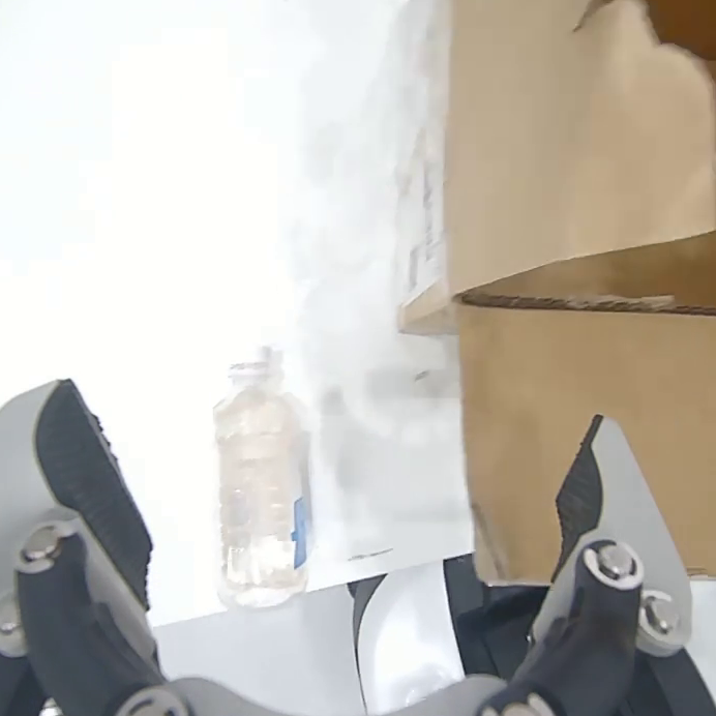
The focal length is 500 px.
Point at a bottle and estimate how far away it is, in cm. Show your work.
Position in the image: (261, 436)
Opposite edges: (258, 357), (265, 606)
Apparent size = sqrt((265 - 258)^2 + (606 - 357)^2) = 249 px
Real size: about 17.0 cm
Distance from the camera = focal length * real size / apparent size = 500 * 17.0 / 249 = 34.1 cm
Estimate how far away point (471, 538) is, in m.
0.40
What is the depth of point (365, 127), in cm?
37.7
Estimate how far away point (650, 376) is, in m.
0.21
